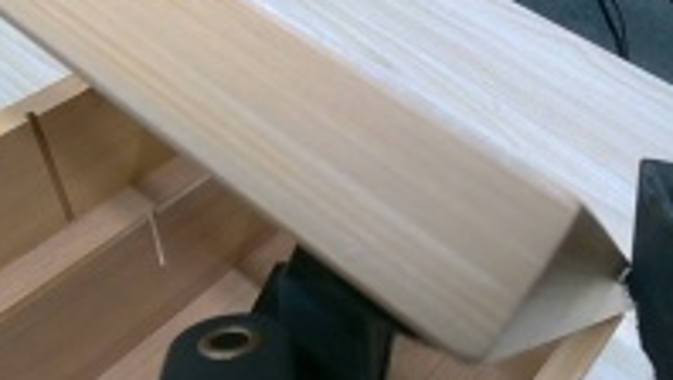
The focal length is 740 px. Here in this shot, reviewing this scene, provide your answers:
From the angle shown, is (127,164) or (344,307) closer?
(344,307)

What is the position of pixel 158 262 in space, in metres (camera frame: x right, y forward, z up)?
(-0.064, 0.286, -0.027)

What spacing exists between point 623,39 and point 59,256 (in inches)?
58.39

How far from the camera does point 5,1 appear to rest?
0.09 m

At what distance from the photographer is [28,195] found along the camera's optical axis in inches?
12.42

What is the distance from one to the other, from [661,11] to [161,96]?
1.79 m

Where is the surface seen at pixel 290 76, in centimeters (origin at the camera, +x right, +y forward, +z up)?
(-0.4, 7.4, 1.1)

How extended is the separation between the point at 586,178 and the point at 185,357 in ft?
1.16

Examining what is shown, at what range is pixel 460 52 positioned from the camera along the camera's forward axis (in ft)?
1.49

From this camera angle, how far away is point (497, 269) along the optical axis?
0.06 meters

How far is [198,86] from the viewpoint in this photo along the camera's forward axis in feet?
0.25

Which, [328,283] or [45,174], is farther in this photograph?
[45,174]

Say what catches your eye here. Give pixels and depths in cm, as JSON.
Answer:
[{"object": "lid", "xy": [161, 69], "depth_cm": 7.9}]

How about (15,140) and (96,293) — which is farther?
(15,140)

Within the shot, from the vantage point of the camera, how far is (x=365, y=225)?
0.224 ft

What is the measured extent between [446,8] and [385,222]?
44.2 cm

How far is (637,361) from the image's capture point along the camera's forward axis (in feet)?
1.04

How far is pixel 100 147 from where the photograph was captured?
0.33 m
